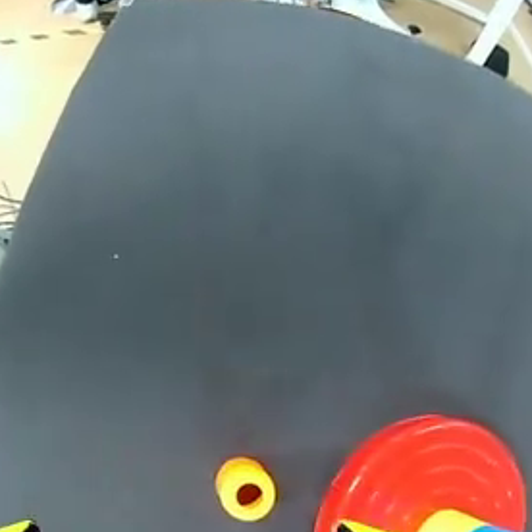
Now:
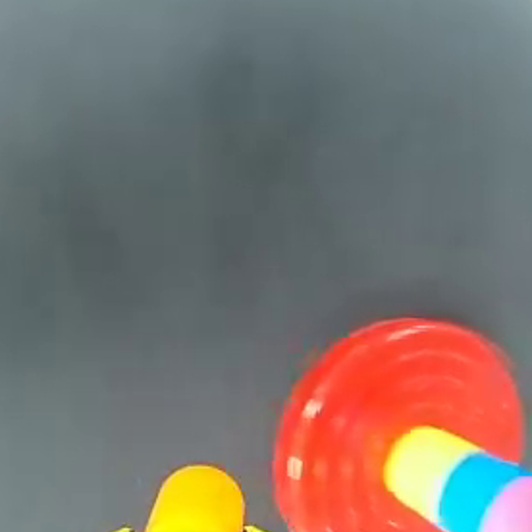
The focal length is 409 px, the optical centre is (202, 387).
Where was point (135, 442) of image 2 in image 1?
[196, 471]
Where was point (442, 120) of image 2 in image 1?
[504, 259]
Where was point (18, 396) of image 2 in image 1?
[99, 401]
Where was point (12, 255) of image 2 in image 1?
[132, 278]
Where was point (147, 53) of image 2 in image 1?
[284, 145]
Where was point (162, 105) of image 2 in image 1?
[289, 194]
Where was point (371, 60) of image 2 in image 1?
[458, 197]
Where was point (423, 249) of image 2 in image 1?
[469, 365]
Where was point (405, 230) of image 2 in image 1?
[458, 346]
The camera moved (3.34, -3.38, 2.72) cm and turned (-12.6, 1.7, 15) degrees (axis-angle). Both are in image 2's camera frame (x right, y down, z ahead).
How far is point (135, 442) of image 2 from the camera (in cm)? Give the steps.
In image 1: (196, 471)
Lens distortion: small
Corrected for the turn = (196, 471) rotated by (12.6, -1.7, -15) degrees = (194, 381)
Shift in y = 381 - 442 = -61 px
Pixels from centre = 381 - 387 = -6 px
Depth = (focal length * move down - pixels from centre * move ahead) / shift = (409 * (-3.38) - (-6) * 2.72) / (-61) = (-1382.42 - (-16.32)) / (-61) = -1366.1 / (-61) = 22.4 cm
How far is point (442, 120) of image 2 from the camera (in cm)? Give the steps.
In image 1: (504, 259)
Lens distortion: too large to triangulate
Estimated depth ~ 19.8 cm
